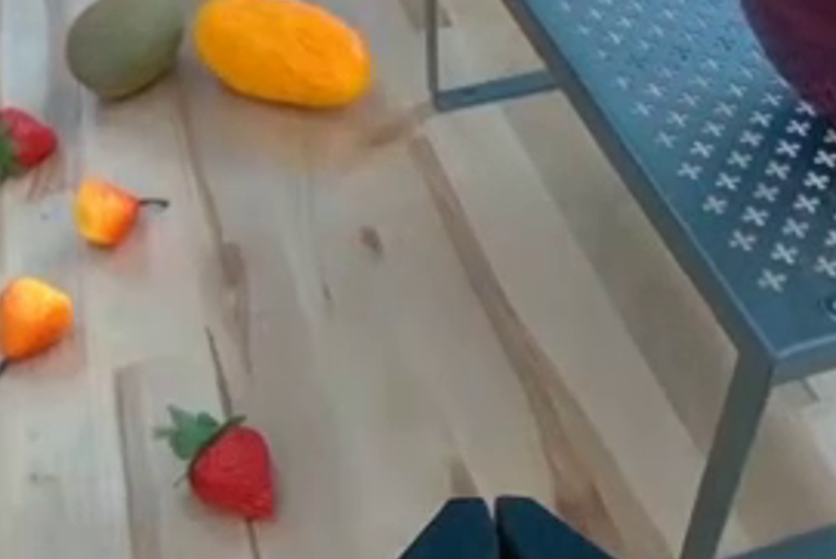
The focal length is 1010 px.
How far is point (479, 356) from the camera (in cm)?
43.0
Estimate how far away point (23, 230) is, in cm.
49.8
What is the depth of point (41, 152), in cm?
52.5
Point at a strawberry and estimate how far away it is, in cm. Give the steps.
Pixel: (223, 449)
Edges: (210, 504), (223, 425)
Apparent size = √((223 - 210)² + (504 - 425)²) = 80 px
Real size ≈ 3.0 cm
Distance = focal length × real size / apparent size = 1010 × 3.0 / 80 = 37.9 cm
